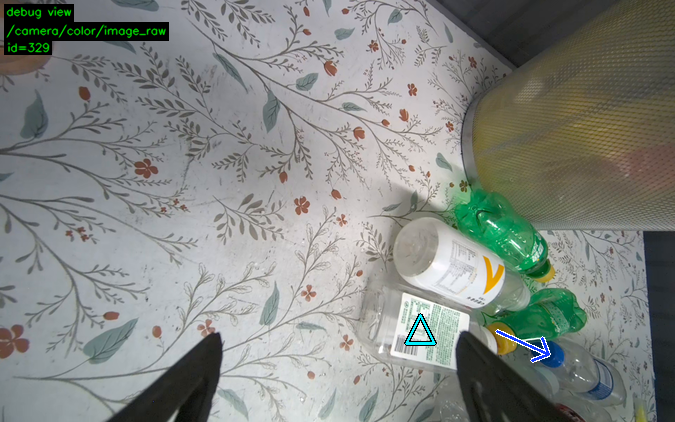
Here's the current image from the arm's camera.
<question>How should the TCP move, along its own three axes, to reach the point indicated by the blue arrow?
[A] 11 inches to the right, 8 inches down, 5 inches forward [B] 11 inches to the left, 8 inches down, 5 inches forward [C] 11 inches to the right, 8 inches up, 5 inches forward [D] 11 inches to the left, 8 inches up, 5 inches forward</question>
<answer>[A] 11 inches to the right, 8 inches down, 5 inches forward</answer>
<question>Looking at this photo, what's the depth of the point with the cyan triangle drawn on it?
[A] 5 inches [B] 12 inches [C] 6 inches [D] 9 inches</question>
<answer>[D] 9 inches</answer>
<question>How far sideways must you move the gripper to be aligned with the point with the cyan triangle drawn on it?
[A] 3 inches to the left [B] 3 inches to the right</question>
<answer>[B] 3 inches to the right</answer>
